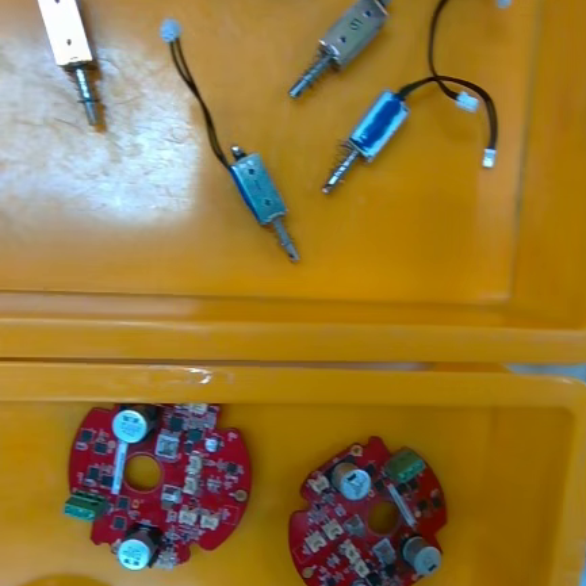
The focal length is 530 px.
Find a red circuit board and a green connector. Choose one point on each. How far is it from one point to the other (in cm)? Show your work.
Red circuit board: at (219, 470), depth: about 26.3 cm
Green connector: at (80, 506), depth: about 25.2 cm
Offset in the image plane: about 6.7 cm
Depth offset = 26.3 - 25.2 = 1.1 cm
Total distance = sqrt(offset in the image plane^2 + depth offset^2) = sqrt(6.7^2 + 1.1^2) = 6.8 cm
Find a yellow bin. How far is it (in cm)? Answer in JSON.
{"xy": [520, 479], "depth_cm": 27.1}
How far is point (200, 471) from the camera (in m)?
0.262
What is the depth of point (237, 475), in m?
0.264
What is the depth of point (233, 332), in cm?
20.1
